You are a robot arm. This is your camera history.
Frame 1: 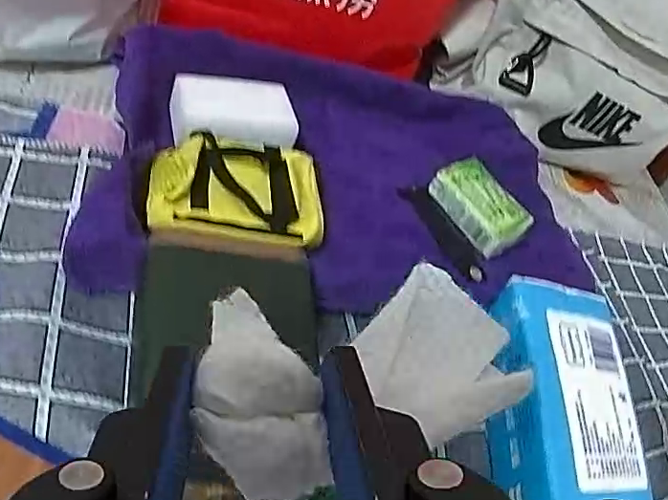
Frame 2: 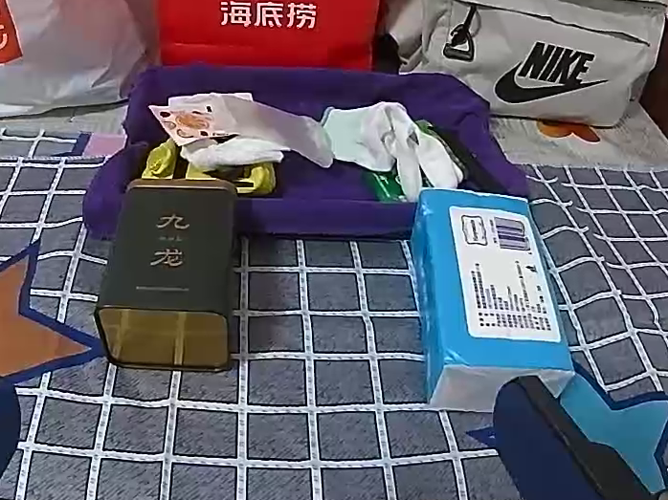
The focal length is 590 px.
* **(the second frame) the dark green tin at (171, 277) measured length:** 131 mm
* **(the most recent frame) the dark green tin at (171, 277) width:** 80 mm
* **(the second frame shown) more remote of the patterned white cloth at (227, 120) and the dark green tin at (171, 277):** the patterned white cloth
